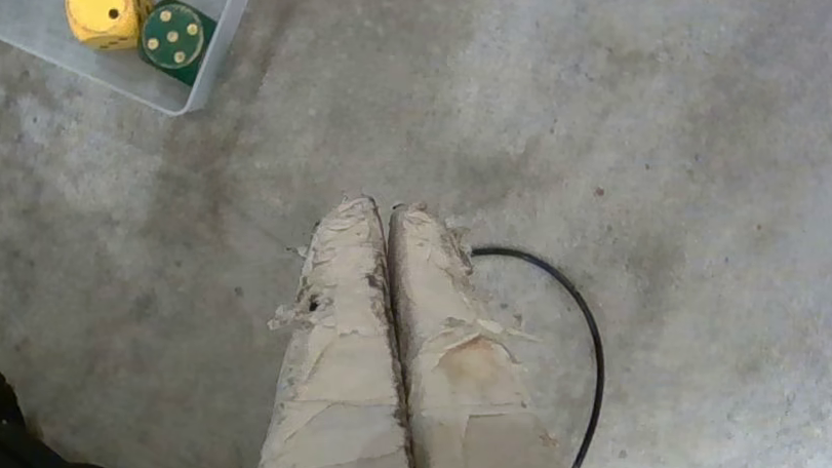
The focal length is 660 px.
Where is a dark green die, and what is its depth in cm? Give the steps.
Pixel: (175, 28)
Endpoints: (160, 69), (191, 7)
Size in pixels = √((191 − 160)² + (69 − 7)²) = 69 px
Physical size ≈ 4.9 cm
Distance = focal length × physical size ÷ size in pixels = 660 × 4.9 ÷ 69 = 46.9 cm
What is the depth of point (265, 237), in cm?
54.4
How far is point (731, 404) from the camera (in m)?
0.534
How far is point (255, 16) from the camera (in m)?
0.526
